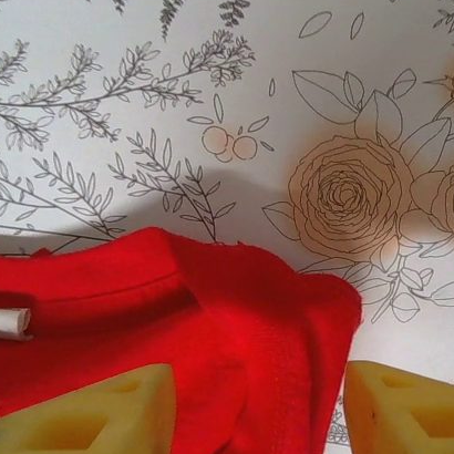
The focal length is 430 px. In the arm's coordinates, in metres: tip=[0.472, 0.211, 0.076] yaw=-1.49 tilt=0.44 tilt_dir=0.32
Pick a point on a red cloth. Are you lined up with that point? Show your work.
Red cloth: pixel (253, 333)
Going straight down, the gripper lands at: (271, 339)
Gap right in the image ≈ -0.006 m
Gap up in the image ≈ 0.001 m
Image right, in the arm's axes = (cos(yaw), sin(yaw)) = (cos(-1.49), sin(-1.49)) = (0.081, -0.997)
Image up, in the arm's axes = (-sin(yaw), cos(yaw)) = (0.997, 0.081)
Move = gap right × image right + gap up × image up = -0.006 × (0.081, -0.997) + 0.001 × (0.997, 0.081) = (0.001, 0.006) m
New position = tip + move = (0.472, 0.211) + (0.001, 0.006) = (0.473, 0.217) m
Length of the move = √(0.001² + 0.006²) = 0.006 m
Lined up (within 0.02 m)? 0.006 < 0.02, so yes
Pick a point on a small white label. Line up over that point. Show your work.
Small white label: pixel (6, 323)
Going straight down, the gripper lands at: (271, 339)
Gap right in the image ≈ -0.091 m
Gap up in the image ≈ 0.000 m
Image right, in the arm's axes = (cos(yaw), sin(yaw)) = (cos(-1.49), sin(-1.49)) = (0.081, -0.997)
Image up, in the arm's axes = (-sin(yaw), cos(yaw)) = (0.997, 0.081)
Move = gap right × image right + gap up × image up = -0.091 × (0.081, -0.997) + 0.000 × (0.997, 0.081) = (-0.007, 0.091) m
New position = tip + move = (0.472, 0.211) + (-0.007, 0.091) = (0.465, 0.302) m
Length of the move = √((-0.007)² + 0.091²) = 0.091 m
Already lined up (within 0.02 m)? 0.091 ≥ 0.02, so no
